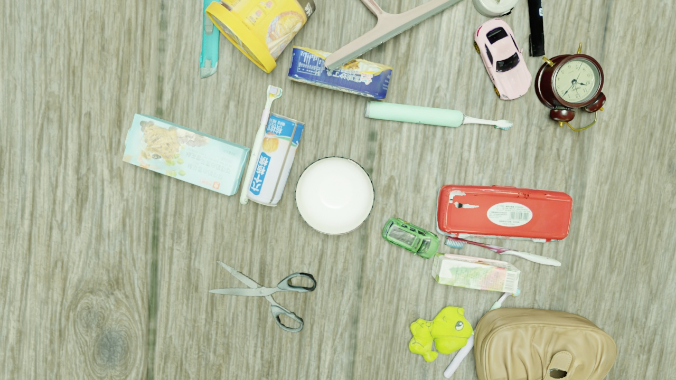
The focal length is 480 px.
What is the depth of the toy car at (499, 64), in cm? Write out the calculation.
Opposite edges: (485, 21), (520, 97)
Physical size ≈ 12.2 cm
Apparent size = √((520 - 485)² + (97 - 21)²) = 84 px
Distance from the camera = focal length · physical size / apparent size = 480 · 12.2 / 84 = 69.7 cm
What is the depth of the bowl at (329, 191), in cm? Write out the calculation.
Opposite edges: (295, 195), (374, 195)
Physical size ≈ 11.9 cm
Apparent size = 374 - 295 = 79 px
Distance from the camera = focal length · physical size / apparent size = 480 · 11.9 / 79 = 72.3 cm
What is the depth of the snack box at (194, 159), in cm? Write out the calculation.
Opposite edges: (126, 135), (242, 173)
Physical size ≈ 18.5 cm
Apparent size = √((242 - 126)² + (173 - 135)²) = 122 px
Distance from the camera = focal length · physical size / apparent size = 480 · 18.5 / 122 = 72.8 cm
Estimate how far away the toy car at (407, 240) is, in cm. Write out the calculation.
Opposite edges: (384, 225), (437, 249)
Physical size ≈ 9.1 cm
Apparent size = √((437 - 384)² + (249 - 225)²) = 58 px
Distance from the camera = focal length · physical size / apparent size = 480 · 9.1 / 58 = 75.3 cm
